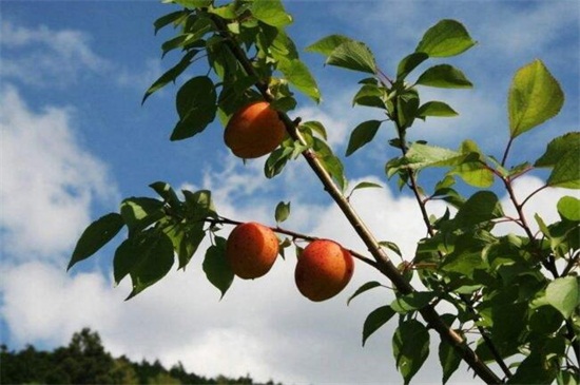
* **the apricot tree branch at pixel [359, 224] ↔ the apricot fruit at pixel [254, 131] distance:** 0.112 meters.
* **lens-to-apricot fruit at pixel [254, 131] distance:** 0.934 meters.
* **distance between the surface at [447, 27] and the green leaf at pixel [533, 98]:** 0.124 meters.
